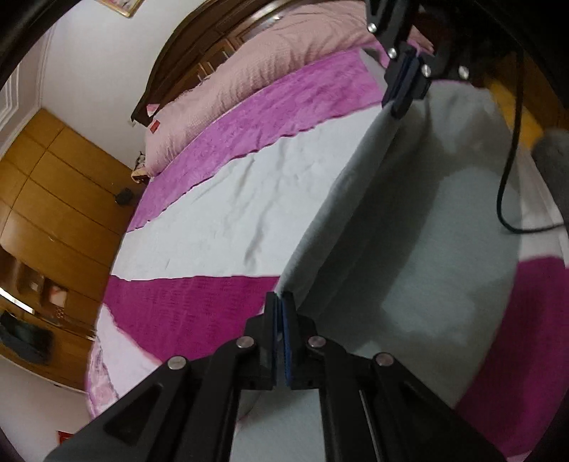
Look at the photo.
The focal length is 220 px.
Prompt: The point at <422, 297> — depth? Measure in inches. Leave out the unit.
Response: 5.5

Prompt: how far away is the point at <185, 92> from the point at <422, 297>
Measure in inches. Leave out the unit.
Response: 62.3

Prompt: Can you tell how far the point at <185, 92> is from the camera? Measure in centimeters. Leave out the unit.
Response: 110.2

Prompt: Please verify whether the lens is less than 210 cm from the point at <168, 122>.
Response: Yes.

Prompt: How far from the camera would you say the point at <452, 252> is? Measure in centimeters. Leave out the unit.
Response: 13.7

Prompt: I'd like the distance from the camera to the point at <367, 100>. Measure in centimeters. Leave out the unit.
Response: 29.4

